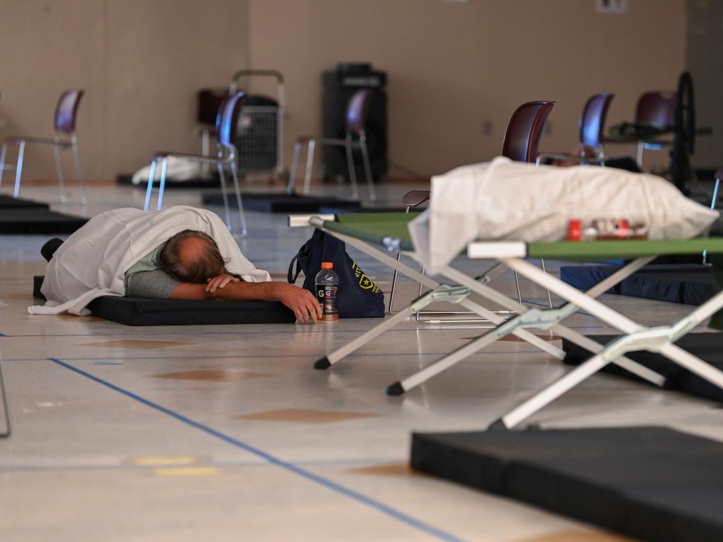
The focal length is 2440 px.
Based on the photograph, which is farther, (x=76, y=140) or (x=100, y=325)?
(x=76, y=140)

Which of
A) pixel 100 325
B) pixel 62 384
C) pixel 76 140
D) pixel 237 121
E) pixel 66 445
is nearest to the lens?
pixel 66 445

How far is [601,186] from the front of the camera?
186 inches

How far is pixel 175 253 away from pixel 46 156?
55.8ft

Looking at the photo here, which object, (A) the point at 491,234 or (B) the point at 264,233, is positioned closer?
(A) the point at 491,234

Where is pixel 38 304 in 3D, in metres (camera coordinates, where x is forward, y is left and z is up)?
(8.28, 1.10, -0.11)

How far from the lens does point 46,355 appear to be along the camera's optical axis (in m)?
6.29

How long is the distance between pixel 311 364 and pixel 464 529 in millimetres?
2639

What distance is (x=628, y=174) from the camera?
477 centimetres

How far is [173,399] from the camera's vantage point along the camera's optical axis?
205 inches

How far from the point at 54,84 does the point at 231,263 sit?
54.2ft

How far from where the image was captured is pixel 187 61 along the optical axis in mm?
24715

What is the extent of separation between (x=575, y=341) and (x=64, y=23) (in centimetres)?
1900

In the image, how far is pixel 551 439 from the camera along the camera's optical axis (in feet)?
13.4

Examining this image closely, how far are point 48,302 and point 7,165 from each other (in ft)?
53.5

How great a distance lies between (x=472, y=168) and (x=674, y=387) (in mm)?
1020

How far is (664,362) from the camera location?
18.2ft

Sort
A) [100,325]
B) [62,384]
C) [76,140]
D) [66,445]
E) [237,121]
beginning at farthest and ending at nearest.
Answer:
[76,140]
[237,121]
[100,325]
[62,384]
[66,445]

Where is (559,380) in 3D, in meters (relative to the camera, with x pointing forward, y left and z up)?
(4.59, -0.37, -0.21)

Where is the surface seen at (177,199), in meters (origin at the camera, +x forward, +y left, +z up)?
(19.41, 1.47, 0.57)

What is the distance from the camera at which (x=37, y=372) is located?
5.81m

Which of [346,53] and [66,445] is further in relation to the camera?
[346,53]

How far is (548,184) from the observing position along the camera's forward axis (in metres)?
4.64
